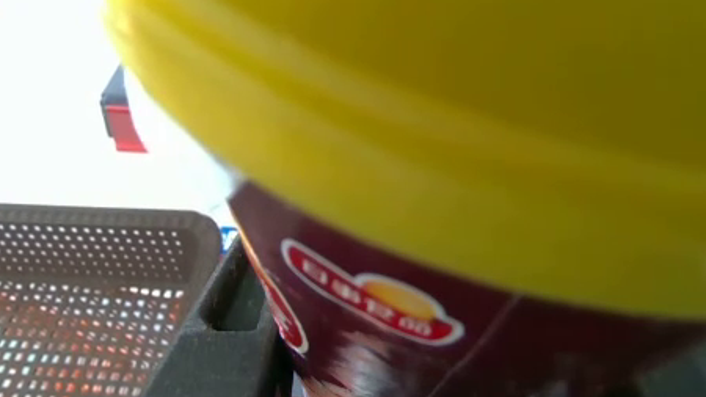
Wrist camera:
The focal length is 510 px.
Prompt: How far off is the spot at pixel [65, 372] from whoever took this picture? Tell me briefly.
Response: Roughly 43.3 cm.

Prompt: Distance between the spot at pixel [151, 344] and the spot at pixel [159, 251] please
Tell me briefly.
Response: Just about 8.4 cm.

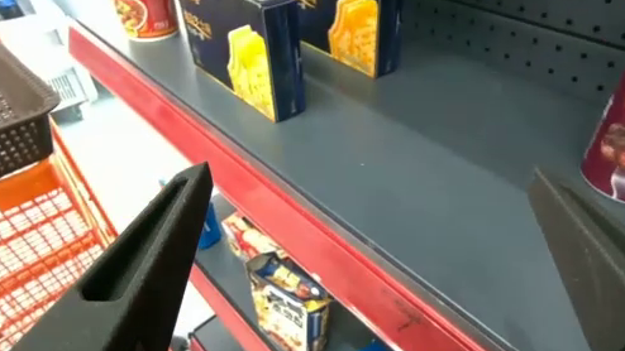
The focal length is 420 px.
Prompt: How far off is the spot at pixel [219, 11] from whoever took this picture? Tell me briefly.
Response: Roughly 39.3 cm.

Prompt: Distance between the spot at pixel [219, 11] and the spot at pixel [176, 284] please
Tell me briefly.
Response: Just about 34.7 cm.

